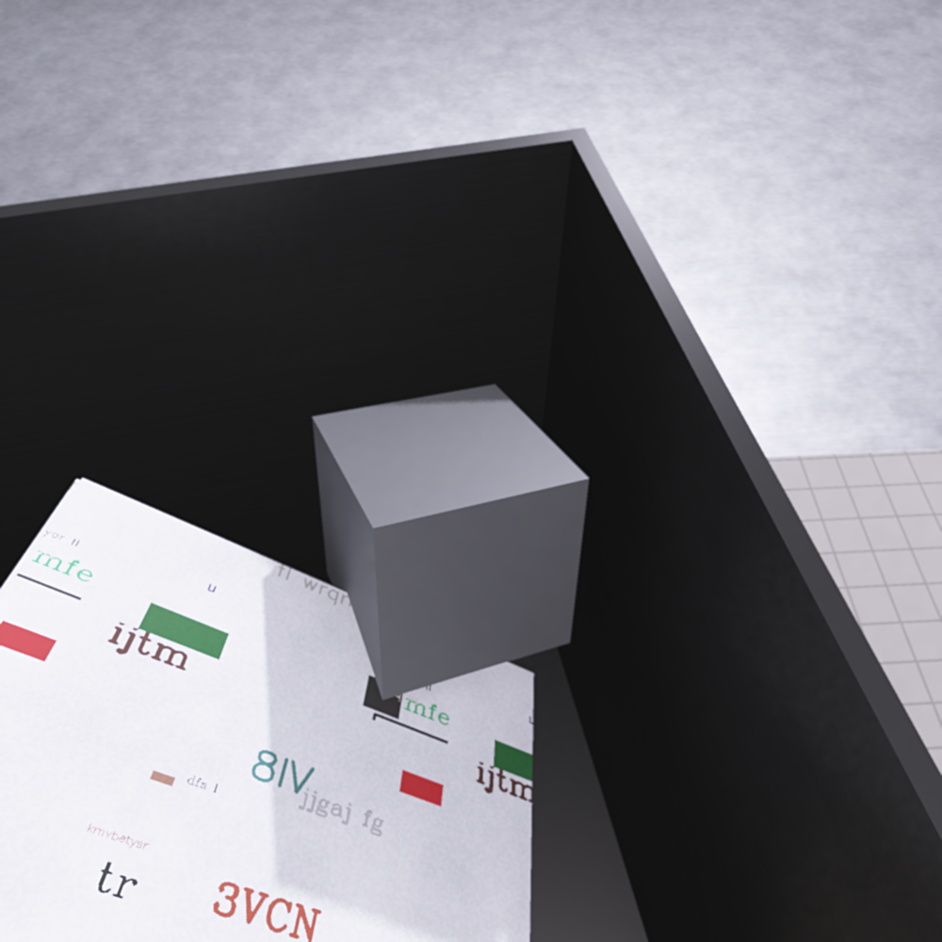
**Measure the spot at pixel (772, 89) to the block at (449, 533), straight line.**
198.1 centimetres

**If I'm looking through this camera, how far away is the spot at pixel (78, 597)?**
16.0 centimetres

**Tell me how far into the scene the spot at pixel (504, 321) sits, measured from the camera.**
26.1 centimetres

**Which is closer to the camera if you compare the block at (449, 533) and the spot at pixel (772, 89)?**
the block at (449, 533)

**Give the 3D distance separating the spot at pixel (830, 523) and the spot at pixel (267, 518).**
27.3 centimetres

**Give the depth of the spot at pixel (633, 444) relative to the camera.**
21.0 centimetres

